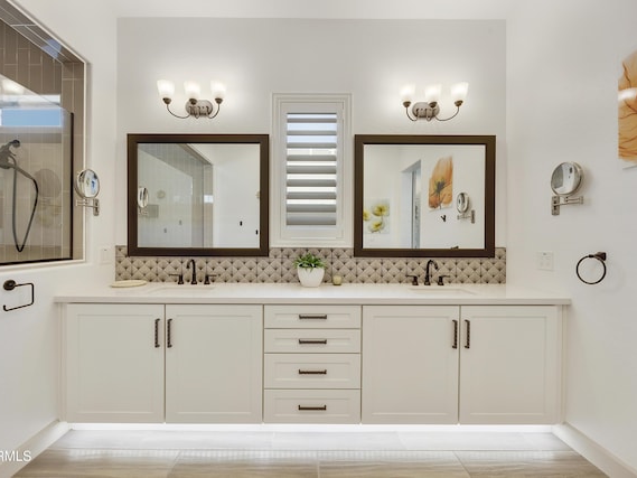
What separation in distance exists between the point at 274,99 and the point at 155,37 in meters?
1.00

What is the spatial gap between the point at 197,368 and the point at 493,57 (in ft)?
9.72

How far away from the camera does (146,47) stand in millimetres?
2378

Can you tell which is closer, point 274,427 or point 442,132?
point 274,427

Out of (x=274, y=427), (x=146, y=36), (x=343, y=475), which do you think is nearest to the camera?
(x=343, y=475)

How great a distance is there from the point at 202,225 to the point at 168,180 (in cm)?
41

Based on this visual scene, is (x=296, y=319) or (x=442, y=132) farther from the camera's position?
(x=442, y=132)

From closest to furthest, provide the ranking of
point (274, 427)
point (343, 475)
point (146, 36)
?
point (343, 475) < point (274, 427) < point (146, 36)

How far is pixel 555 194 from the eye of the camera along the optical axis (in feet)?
6.49

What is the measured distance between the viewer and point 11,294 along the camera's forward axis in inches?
59.9

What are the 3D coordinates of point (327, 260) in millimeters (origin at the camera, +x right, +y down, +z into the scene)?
(64, 160, 2441)

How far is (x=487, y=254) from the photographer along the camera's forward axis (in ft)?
8.06

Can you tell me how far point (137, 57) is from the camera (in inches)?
93.5

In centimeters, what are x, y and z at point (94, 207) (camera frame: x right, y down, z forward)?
(-152, -21, 215)

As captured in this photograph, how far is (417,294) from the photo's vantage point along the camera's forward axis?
6.40 feet

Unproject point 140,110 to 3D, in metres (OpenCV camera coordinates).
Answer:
(-1.33, -0.96, 2.39)

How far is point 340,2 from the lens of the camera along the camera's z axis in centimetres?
225

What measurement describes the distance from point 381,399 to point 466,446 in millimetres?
590

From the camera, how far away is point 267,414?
183 cm

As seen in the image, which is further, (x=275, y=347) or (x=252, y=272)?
(x=252, y=272)

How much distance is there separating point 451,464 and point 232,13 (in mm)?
3209

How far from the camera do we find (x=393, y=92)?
245 centimetres

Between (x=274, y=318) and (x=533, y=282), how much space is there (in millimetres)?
1718
